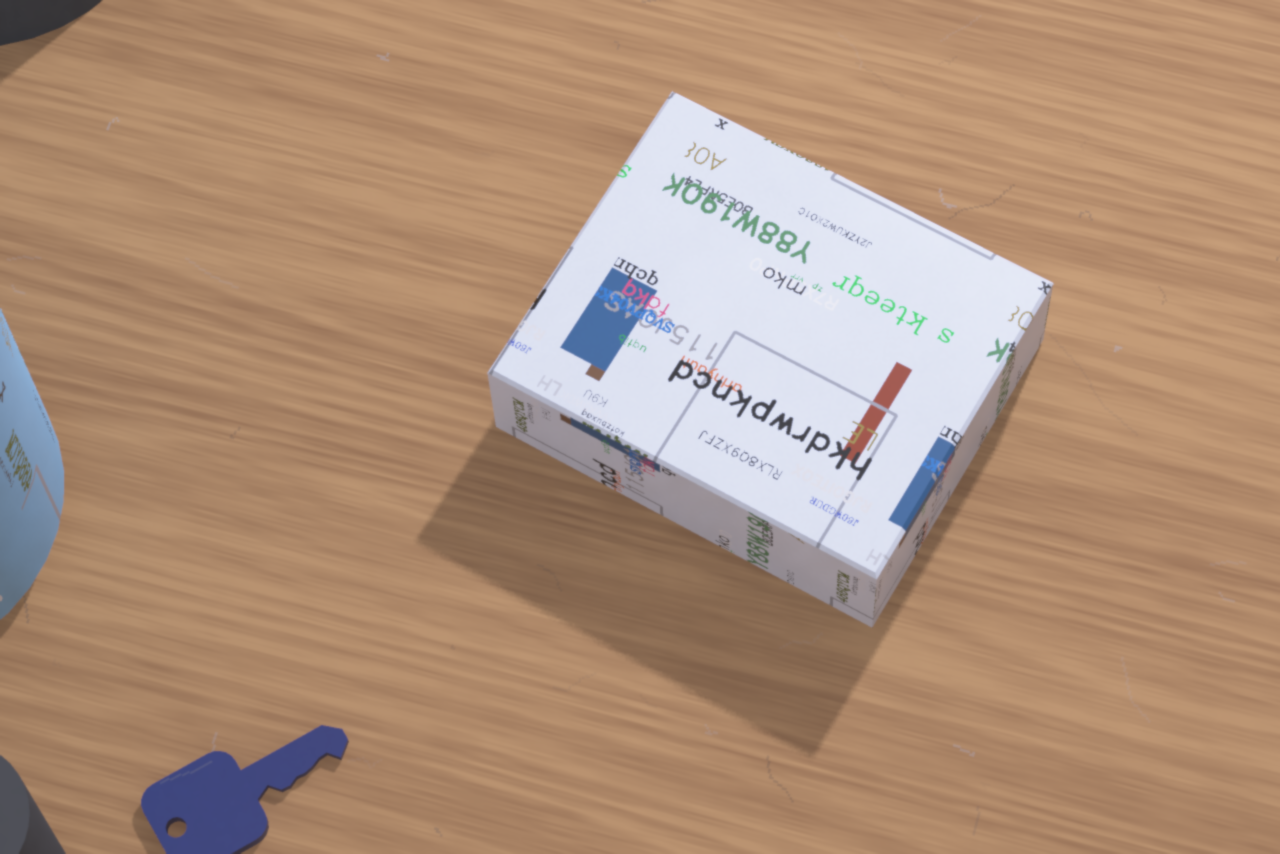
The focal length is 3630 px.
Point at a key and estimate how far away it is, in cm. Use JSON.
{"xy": [231, 794], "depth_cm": 68.9}
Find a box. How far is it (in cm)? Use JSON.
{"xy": [770, 356], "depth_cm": 69.5}
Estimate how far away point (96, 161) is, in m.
0.747
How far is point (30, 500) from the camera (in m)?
0.686
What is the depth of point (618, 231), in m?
0.707
